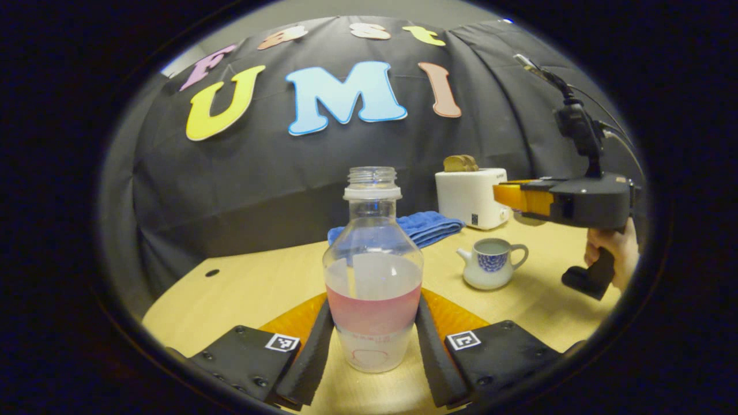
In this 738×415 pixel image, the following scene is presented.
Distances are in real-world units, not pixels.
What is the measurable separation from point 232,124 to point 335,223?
0.530m

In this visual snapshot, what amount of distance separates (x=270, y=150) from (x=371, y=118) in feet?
1.034

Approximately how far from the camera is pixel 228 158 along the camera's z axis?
0.445 metres

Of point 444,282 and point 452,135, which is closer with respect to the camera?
point 444,282

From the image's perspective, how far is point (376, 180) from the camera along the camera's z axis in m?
0.097

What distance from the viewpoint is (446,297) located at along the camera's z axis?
0.231 meters

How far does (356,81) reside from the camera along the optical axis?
442 millimetres

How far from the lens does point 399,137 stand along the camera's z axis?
504 mm

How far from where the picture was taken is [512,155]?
0.568 m

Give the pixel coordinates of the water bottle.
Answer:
(373, 271)

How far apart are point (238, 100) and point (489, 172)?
31.91 inches

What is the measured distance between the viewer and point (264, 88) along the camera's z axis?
1.335 ft

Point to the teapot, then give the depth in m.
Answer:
[491, 263], 0.209 m

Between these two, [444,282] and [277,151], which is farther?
[277,151]

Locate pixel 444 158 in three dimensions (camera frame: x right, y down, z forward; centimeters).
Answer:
(24.0, -19.9, 53.8)

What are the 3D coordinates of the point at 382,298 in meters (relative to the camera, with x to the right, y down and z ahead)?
(0.006, 0.050, 0.086)

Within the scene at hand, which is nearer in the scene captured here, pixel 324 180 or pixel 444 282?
pixel 444 282

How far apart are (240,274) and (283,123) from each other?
50.6 cm

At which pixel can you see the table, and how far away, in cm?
(253, 283), 33.9 cm

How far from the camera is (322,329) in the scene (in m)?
0.082
